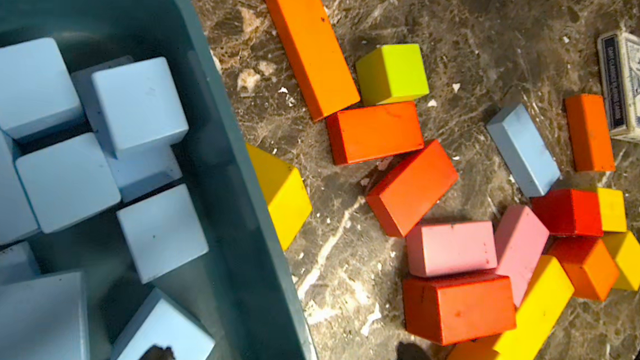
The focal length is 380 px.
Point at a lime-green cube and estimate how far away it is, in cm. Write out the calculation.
Location: (390, 70)
Edges: (358, 81), (423, 67)
Size in pixels = √((423 - 358)² + (81 - 67)²) = 66 px
Actual size ≈ 4.0 cm
Distance = focal length × actual size / size in pixels = 380 × 4.0 / 66 = 23.0 cm
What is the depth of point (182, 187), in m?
0.17
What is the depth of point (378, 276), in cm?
23.3
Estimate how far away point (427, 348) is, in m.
0.24
